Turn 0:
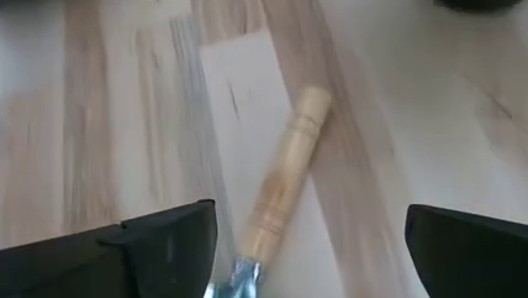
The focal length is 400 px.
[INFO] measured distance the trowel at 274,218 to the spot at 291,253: 18 millimeters
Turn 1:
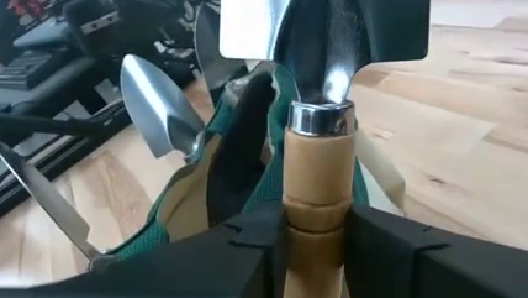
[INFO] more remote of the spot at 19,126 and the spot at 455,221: the spot at 19,126
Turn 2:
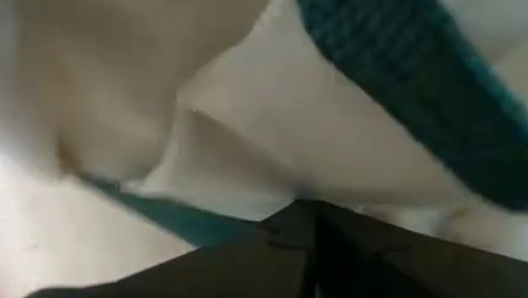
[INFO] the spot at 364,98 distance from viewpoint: 93 millimeters
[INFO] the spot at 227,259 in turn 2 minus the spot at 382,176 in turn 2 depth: -40 millimeters
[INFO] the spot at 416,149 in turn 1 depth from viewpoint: 341 millimeters
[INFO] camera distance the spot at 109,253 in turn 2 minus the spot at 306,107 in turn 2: 23 millimeters
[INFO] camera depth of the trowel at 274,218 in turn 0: 193 millimeters
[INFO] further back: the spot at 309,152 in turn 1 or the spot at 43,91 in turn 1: the spot at 43,91 in turn 1
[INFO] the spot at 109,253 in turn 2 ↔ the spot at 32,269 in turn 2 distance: 23 millimeters
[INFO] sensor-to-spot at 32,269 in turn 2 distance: 115 millimeters
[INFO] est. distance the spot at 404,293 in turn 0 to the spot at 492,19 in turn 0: 162 millimeters
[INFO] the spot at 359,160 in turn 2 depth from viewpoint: 95 millimeters
